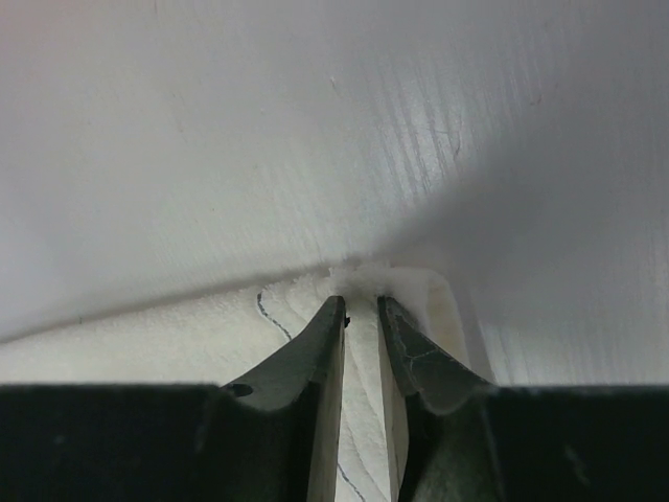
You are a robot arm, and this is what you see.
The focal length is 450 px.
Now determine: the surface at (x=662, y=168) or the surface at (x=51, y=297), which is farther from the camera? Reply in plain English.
The surface at (x=51, y=297), I'd say.

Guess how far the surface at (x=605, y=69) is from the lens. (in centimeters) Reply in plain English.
Close to 8.9 centimetres.

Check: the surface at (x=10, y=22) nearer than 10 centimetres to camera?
No

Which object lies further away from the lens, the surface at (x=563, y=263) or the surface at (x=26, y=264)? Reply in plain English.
The surface at (x=26, y=264) is deeper.

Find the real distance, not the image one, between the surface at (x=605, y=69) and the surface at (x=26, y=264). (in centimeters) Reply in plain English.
Close to 31.9 centimetres.

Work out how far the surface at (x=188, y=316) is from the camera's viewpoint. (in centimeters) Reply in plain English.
Depth: 21.6 centimetres.

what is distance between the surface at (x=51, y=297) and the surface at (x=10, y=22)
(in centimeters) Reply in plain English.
Approximately 16.9 centimetres.

